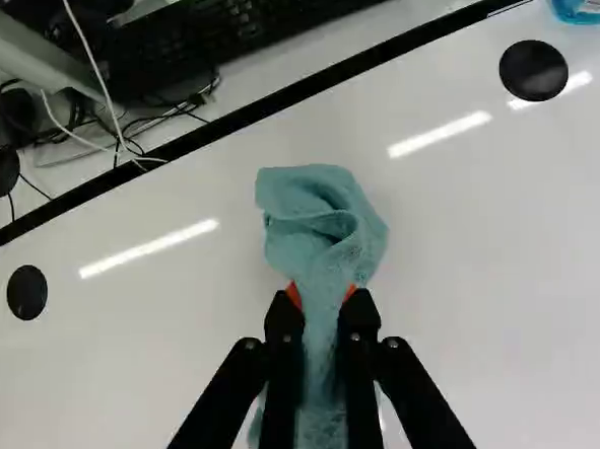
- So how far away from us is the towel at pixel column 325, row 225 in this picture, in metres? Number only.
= 0.163
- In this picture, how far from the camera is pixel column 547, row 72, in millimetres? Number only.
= 301
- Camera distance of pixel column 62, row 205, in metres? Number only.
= 0.424
